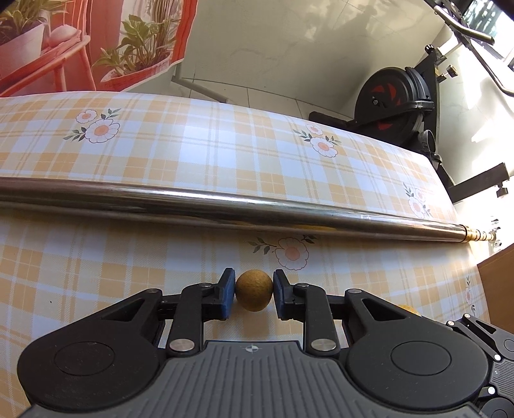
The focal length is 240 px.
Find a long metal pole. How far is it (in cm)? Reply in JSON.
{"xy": [182, 206], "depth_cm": 16.7}
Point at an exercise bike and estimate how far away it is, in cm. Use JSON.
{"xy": [397, 106], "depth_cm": 85.4}
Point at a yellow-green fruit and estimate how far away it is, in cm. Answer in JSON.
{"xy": [254, 285], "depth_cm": 13.5}
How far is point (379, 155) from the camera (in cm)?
34.2
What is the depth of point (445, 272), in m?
0.257
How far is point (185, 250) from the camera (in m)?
0.177
